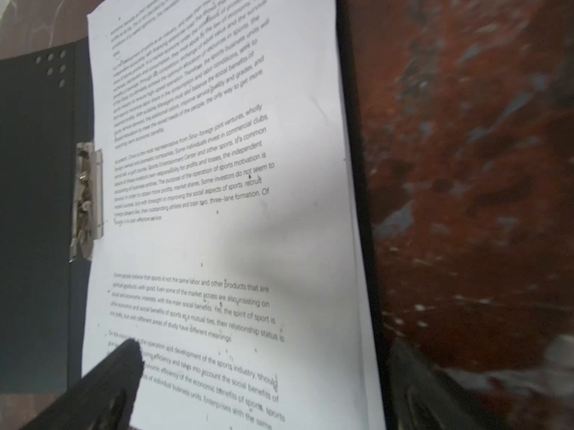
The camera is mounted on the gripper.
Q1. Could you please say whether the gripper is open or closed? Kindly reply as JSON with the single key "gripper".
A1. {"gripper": "open"}

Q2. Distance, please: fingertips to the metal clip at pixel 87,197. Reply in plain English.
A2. Looks like 7.6 in.

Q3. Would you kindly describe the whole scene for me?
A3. White printed pages lie on an open dark folder with a metal clip mechanism, resting on a glossy reddish-brown surface. The text is in several paragraphs, and small dark specks are scattered over the paper. Two dark, blurry gripper fingers appear at the bottom of the view.

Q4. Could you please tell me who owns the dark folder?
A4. Sorry, the photo can't show that.

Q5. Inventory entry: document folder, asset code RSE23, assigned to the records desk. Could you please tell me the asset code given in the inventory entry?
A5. The asset code is RSE23.

